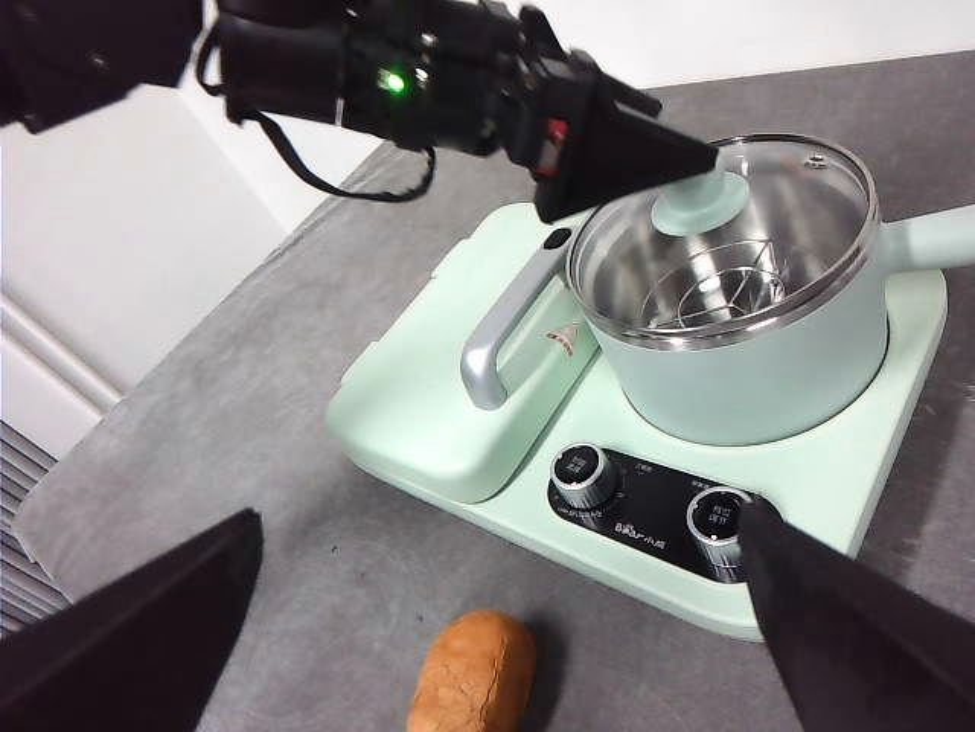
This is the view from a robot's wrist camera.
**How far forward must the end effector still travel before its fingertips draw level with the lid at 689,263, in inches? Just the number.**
10.4

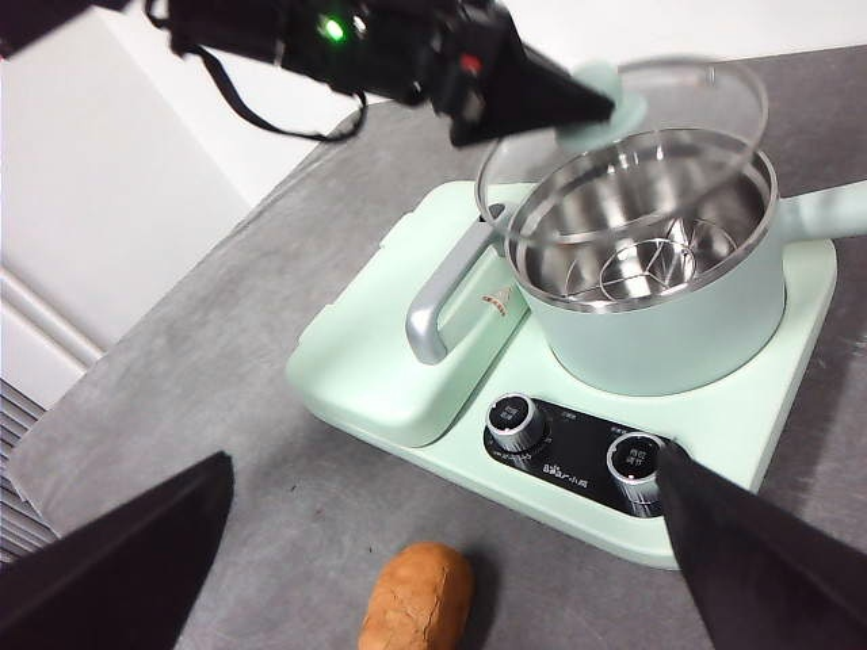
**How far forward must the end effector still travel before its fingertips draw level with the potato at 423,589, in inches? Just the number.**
7.1

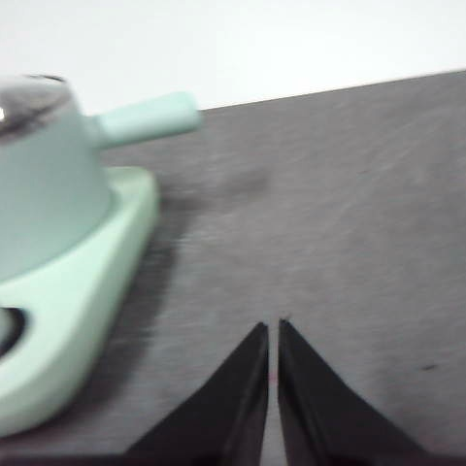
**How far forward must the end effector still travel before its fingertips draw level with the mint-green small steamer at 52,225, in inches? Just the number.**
6.5

